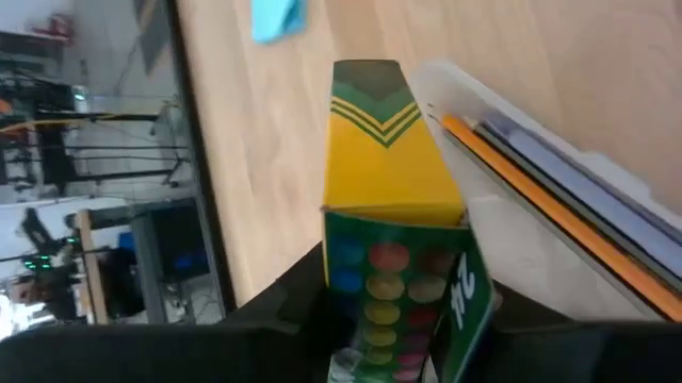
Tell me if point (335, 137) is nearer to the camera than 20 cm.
Yes
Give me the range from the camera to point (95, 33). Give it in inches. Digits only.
140
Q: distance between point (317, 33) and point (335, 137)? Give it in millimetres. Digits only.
245
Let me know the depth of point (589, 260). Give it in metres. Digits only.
0.16
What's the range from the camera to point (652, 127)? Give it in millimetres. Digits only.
144
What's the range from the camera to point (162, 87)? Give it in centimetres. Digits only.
263
